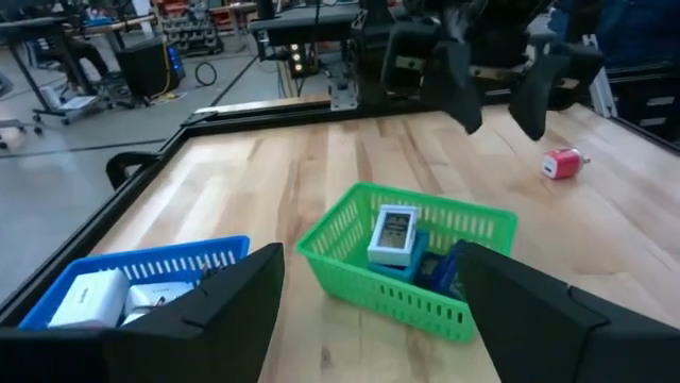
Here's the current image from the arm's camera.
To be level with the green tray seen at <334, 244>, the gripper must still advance 18 centimeters.
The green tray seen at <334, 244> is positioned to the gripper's left.
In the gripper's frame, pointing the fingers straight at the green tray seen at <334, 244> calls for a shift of 2 centimeters left and 9 centimeters down.
